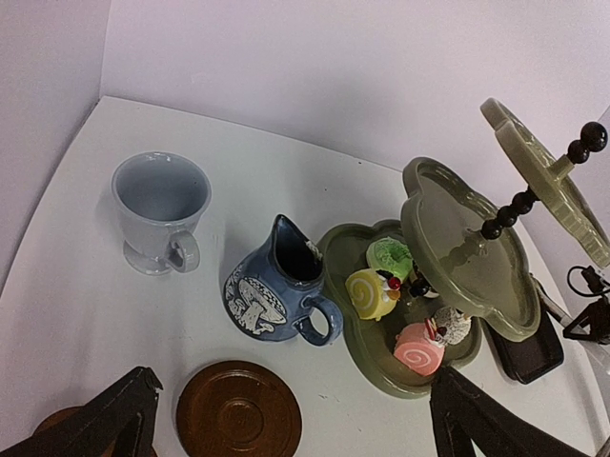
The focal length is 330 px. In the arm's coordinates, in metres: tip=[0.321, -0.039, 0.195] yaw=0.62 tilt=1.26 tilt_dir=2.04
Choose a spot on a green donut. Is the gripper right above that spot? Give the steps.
Green donut: at (388, 254)
Going straight down, the gripper lands at: (202, 440)
Gap right in the picture ≈ 0.202 m
Gap up in the picture ≈ 0.239 m
Picture right, in the arm's axes = (cos(yaw), sin(yaw)) = (cos(0.62), sin(0.62)) = (0.814, 0.581)
Picture up, in the arm's axes = (-sin(yaw), cos(yaw)) = (-0.581, 0.814)
Move = gap right · picture right + gap up · picture up = 0.202 · (0.814, 0.581) + 0.239 · (-0.581, 0.814) = (0.026, 0.312) m
New position = tip + move = (0.321, -0.039) + (0.026, 0.312) = (0.347, 0.273) m
Length of the move = √(0.026² + 0.312²) = 0.313 m
Lined up (within 0.02 m)? 0.313 ≥ 0.02, so no
